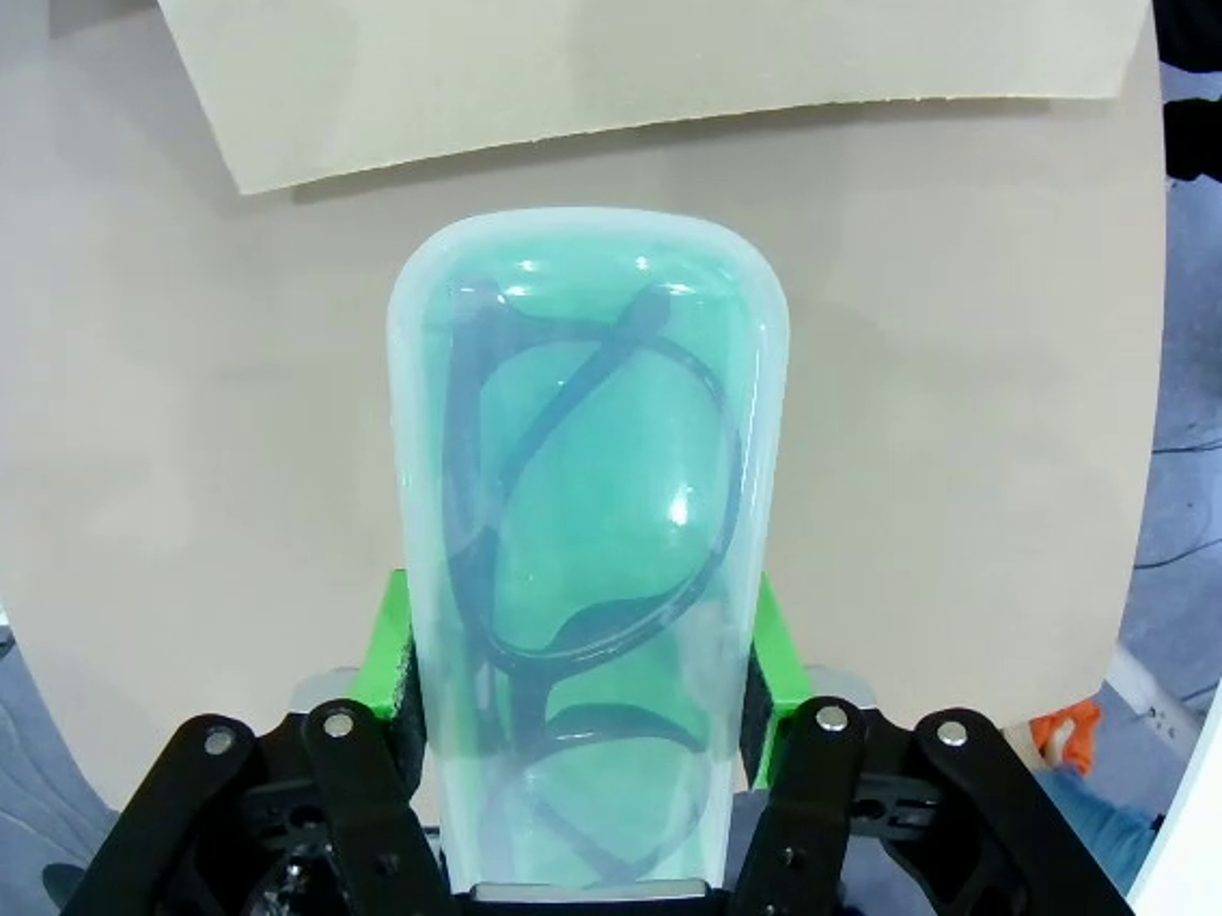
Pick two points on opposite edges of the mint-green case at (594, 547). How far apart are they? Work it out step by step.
Real size ≈ 5.6 cm
Endpoints: (406, 550), (766, 546)
Size in the image = √((766 - 406)² + (550 - 546)²) = 360 px
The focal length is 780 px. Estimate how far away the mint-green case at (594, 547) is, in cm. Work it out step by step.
Depth = focal length · real size / size in the image = 780 · 5.6 / 360 = 12.1 cm
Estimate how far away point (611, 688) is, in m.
0.119
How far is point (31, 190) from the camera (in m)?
0.252
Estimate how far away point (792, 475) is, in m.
0.321
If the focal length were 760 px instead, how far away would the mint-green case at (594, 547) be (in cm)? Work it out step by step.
Depth = focal length · real size / size in the image = 760 · 5.6 / 360 = 11.8 cm
